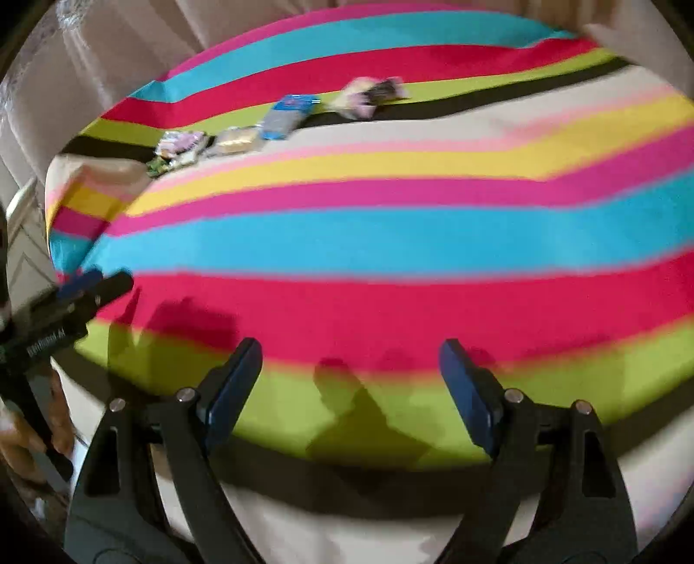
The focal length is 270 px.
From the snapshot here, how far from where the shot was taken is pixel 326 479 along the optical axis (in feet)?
0.373

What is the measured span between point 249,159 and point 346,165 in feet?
0.474

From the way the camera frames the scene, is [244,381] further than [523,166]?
No

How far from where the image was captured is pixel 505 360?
0.126m

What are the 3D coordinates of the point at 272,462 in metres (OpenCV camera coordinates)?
(-0.045, 0.108, 0.121)

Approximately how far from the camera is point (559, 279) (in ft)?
0.463

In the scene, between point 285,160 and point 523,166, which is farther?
point 285,160

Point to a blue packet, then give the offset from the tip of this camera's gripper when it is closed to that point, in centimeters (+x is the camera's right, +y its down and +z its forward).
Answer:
(286, 113), offset (-9.5, -27.1, 19.7)

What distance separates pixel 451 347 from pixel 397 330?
0.172 ft

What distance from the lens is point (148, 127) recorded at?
1.132ft

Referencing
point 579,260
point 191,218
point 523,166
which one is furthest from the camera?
point 191,218

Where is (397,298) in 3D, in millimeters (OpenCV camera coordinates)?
(30, 14, 166)

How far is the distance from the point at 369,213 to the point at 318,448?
175 millimetres

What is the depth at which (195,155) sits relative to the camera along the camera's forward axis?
351mm

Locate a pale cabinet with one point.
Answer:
(21, 242)

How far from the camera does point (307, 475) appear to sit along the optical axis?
0.116 metres

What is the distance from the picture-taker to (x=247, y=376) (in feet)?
0.323

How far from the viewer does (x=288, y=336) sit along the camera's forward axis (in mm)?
166

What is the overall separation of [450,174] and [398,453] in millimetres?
226
